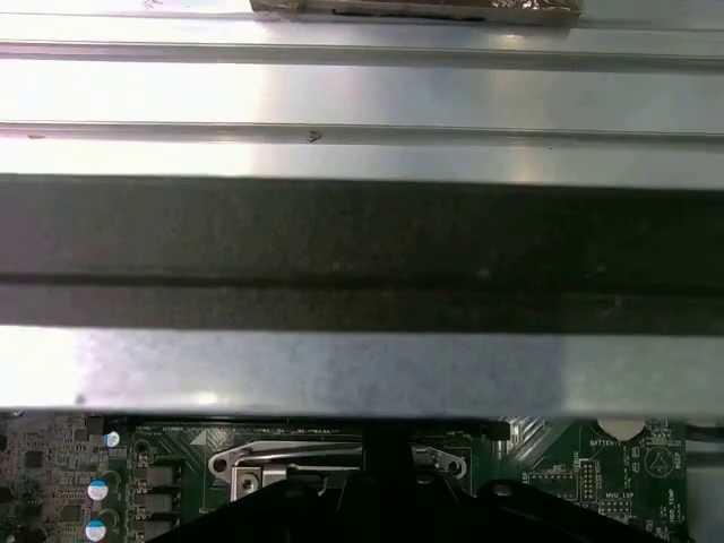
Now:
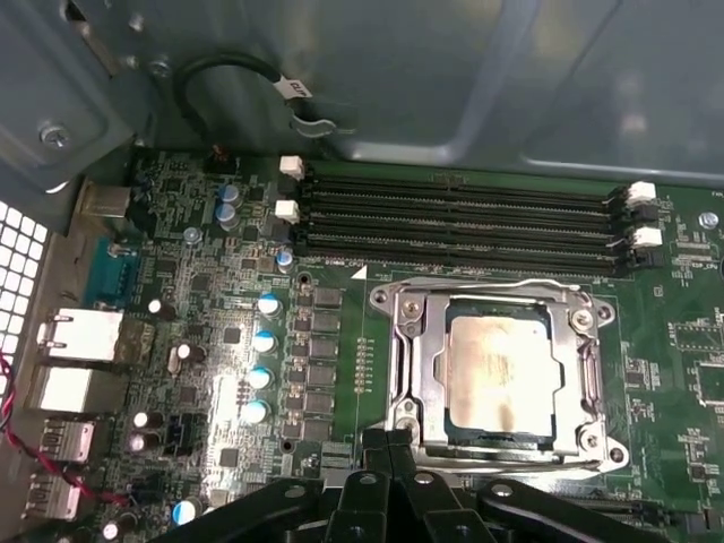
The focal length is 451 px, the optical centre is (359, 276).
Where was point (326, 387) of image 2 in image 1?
out of view
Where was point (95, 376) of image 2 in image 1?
out of view
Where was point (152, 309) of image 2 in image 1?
out of view
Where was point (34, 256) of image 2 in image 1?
out of view
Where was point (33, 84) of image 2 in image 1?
out of view
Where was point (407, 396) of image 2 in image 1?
out of view
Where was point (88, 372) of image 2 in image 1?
out of view
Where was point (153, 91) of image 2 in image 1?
out of view
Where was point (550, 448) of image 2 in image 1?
out of view
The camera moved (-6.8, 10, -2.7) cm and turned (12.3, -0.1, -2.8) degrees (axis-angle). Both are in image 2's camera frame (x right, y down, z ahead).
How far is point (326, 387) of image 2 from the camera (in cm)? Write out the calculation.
Same point in image 1: out of view, so can't triangulate
Depth by eye ≈ 17.4 cm
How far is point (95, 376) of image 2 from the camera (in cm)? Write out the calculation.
Same point in image 1: out of view, so can't triangulate
Depth by eye ≈ 15.0 cm
